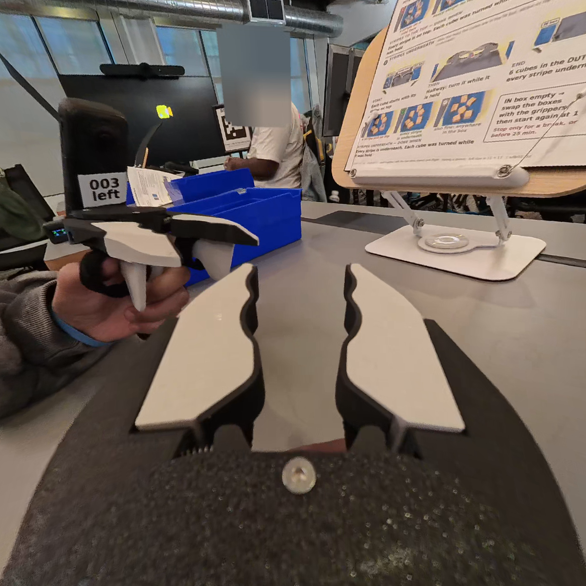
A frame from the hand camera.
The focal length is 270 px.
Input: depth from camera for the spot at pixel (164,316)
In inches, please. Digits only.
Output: 10
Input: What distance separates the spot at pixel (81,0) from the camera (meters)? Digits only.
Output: 3.17
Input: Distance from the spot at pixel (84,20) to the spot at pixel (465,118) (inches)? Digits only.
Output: 226
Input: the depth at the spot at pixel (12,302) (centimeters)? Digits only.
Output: 27
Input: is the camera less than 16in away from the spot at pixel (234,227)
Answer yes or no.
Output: yes
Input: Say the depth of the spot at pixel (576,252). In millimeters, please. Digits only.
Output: 353
